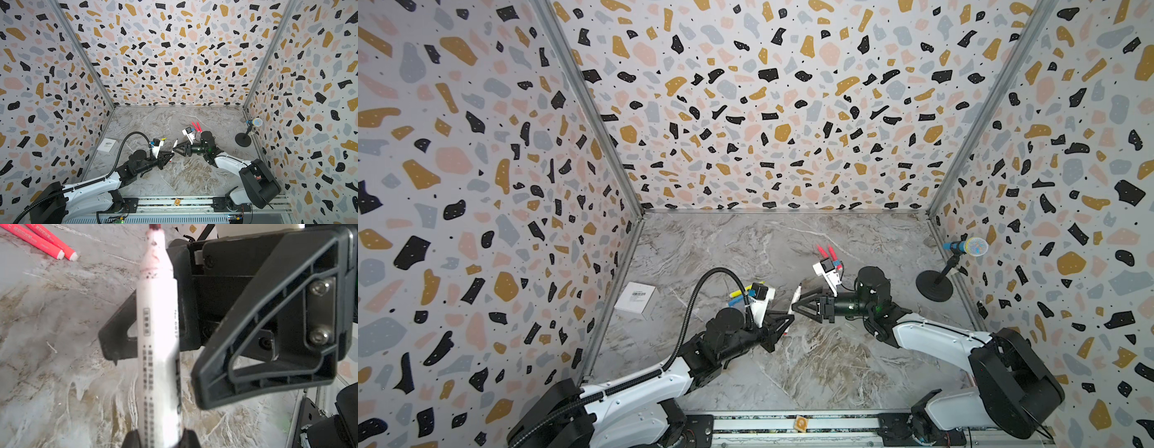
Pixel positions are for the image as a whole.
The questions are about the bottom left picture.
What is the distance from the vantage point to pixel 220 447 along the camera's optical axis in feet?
1.112

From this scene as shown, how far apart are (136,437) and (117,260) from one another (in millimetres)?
404

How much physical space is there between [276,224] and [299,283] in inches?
2.05

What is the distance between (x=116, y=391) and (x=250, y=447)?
20.8 cm

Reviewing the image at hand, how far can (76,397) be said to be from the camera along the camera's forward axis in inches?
10.55

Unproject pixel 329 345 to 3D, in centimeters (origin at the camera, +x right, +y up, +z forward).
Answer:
(6.7, -0.3, 11.4)

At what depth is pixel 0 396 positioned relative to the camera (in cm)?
22.8

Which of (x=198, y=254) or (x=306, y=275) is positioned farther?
(x=198, y=254)

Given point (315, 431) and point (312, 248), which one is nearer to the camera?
point (312, 248)

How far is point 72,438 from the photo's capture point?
24.5 cm

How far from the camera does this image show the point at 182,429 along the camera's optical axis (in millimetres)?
95

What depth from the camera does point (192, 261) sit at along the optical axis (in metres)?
0.153

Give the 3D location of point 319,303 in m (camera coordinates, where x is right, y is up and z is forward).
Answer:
(0.061, 0.014, 0.108)

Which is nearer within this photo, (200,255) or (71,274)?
(200,255)

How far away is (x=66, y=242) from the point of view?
1.294 ft

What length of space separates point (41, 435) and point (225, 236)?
0.230 m

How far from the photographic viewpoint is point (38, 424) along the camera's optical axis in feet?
0.770
